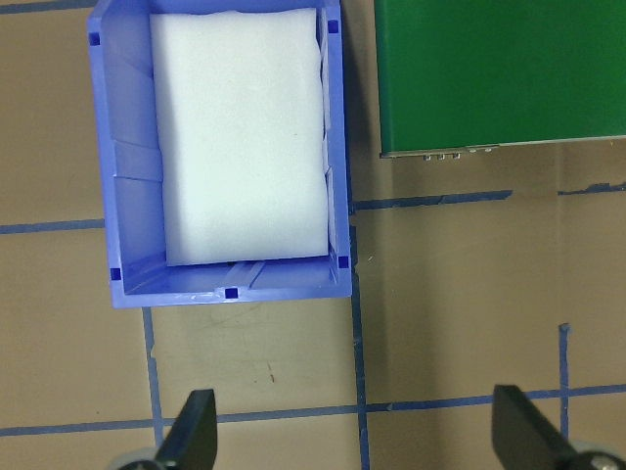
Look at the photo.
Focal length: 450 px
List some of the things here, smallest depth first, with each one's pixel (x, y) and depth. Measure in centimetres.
- blue plastic bin: [118, 33], 39.6 cm
- white foam sheet: [239, 95], 46.9 cm

